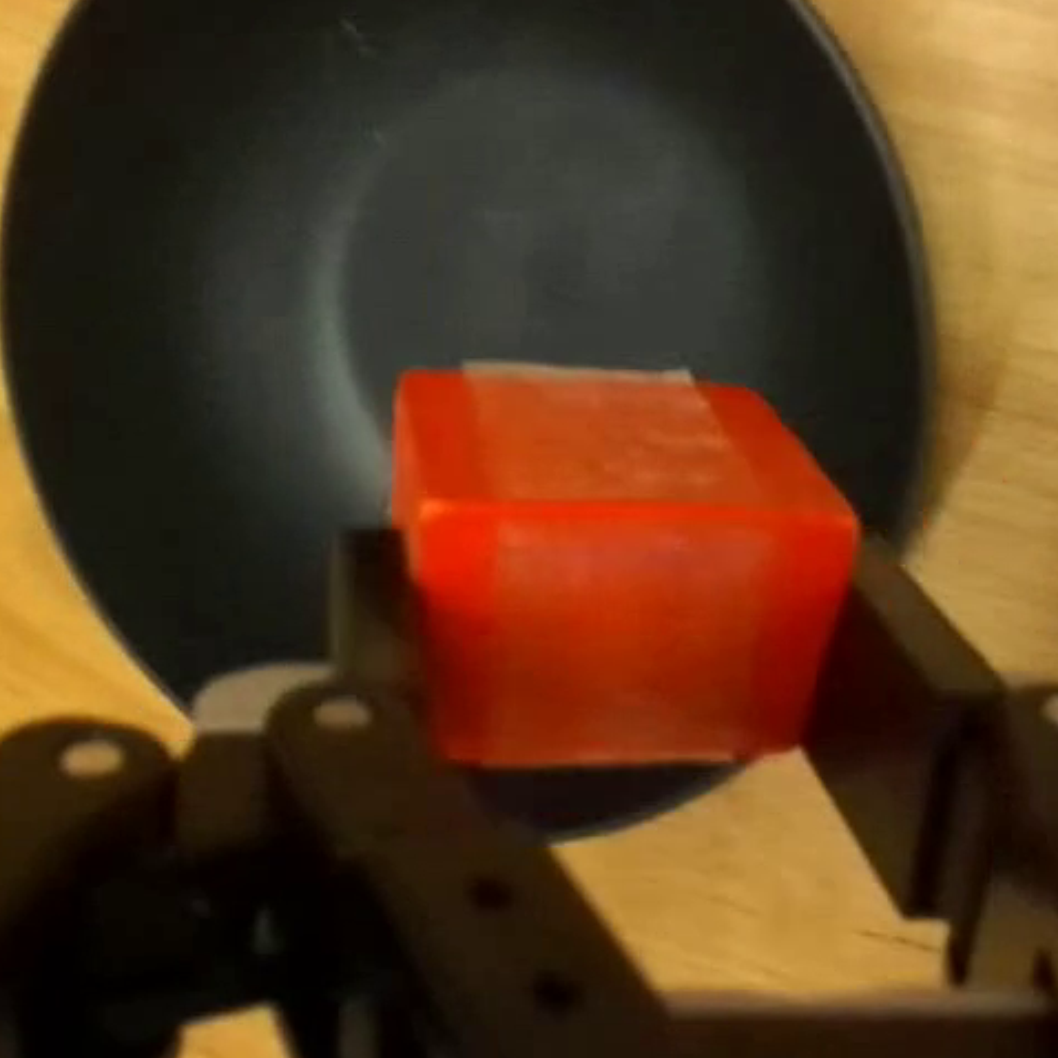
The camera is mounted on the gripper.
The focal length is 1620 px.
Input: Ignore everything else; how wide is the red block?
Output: I'd estimate 1.7in.
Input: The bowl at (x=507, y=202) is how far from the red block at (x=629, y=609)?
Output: About 6.7in apart.
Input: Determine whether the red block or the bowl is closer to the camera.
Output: The red block is closest.
